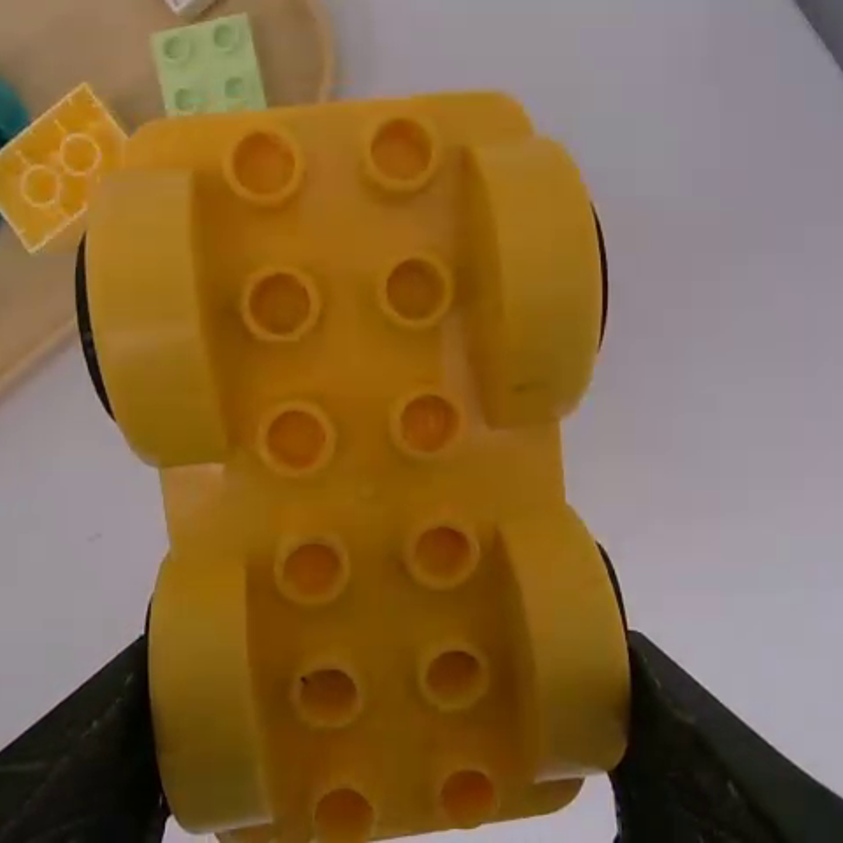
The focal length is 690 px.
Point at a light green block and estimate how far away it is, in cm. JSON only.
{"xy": [208, 71], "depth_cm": 21.5}
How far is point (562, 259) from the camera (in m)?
0.071
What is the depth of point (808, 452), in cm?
23.9
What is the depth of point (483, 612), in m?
0.085
